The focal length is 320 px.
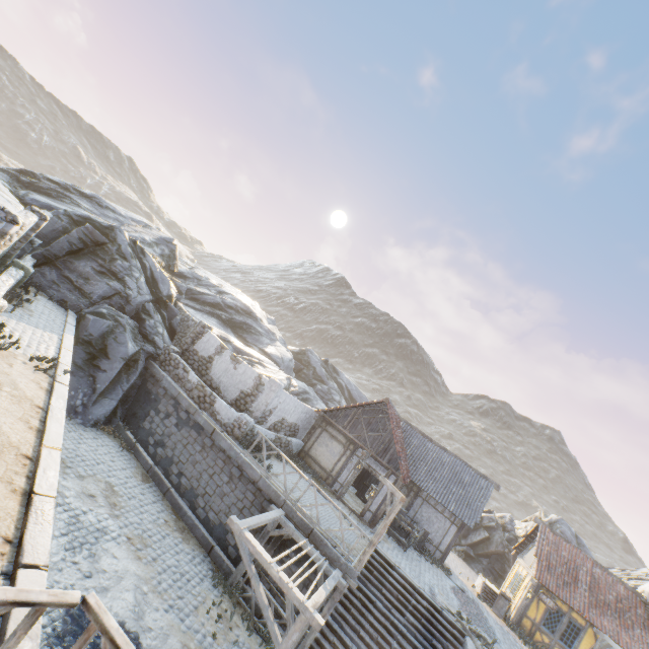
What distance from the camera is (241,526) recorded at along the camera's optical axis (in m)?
9.41

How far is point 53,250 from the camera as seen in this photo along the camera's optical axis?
645 inches

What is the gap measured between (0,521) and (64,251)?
16.0 meters

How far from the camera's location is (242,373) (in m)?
17.0

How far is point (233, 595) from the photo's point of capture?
11438 millimetres

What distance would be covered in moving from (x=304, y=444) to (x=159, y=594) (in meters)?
10.5

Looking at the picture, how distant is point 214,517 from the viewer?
43.1ft

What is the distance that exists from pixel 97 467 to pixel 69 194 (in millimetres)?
19895

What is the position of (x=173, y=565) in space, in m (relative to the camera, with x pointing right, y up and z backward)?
(-5.05, -8.07, -10.88)

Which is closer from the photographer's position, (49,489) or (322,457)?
(49,489)

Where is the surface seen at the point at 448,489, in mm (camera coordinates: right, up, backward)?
(8039, -10664, -21000)

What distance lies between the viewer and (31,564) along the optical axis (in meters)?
4.46

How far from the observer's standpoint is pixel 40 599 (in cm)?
312

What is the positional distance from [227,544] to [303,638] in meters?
4.03

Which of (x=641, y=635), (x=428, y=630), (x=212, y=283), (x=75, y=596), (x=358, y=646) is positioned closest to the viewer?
(x=75, y=596)

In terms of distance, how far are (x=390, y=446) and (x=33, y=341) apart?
53.1 feet

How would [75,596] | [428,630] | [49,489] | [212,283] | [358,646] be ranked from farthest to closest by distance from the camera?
[212,283], [428,630], [358,646], [49,489], [75,596]

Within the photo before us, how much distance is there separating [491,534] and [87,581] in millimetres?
29690

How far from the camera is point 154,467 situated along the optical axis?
1441cm

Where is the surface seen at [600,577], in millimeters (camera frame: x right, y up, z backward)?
(16126, -14765, -18938)

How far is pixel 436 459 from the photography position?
2261 centimetres

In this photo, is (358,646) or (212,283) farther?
(212,283)

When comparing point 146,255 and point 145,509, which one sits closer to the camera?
point 145,509
